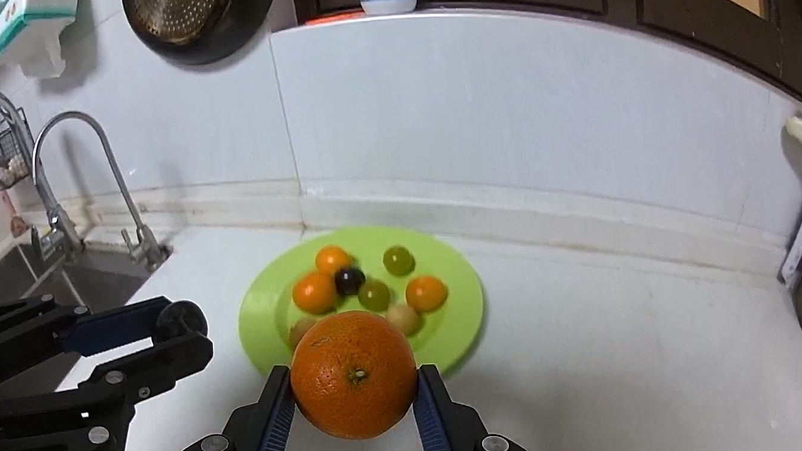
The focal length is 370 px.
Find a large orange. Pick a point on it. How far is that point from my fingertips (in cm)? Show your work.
Where the fingertips would meet: at (356, 377), depth ~ 12.9 cm
Large orange: at (353, 365), depth ~ 10.3 cm
Ahead = object depth - fingertip depth = 10.3 - 12.9 = -2.6 cm
Right of the fingertips ~ -0.1 cm
Down from the fingertips ~ -1.1 cm
Distance = sqrt(ahead**2 + right**2 + down**2) = sqrt((-2.6)**2 + (-0.1)**2 + (-1.1)**2) = 2.8 cm
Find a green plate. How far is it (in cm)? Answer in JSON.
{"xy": [449, 329], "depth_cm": 28.6}
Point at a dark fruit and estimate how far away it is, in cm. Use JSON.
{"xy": [349, 278], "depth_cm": 33.4}
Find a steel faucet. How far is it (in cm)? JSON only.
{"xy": [146, 251], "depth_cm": 46.2}
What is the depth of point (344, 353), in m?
0.105
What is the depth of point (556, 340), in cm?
27.5
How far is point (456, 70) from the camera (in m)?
0.304
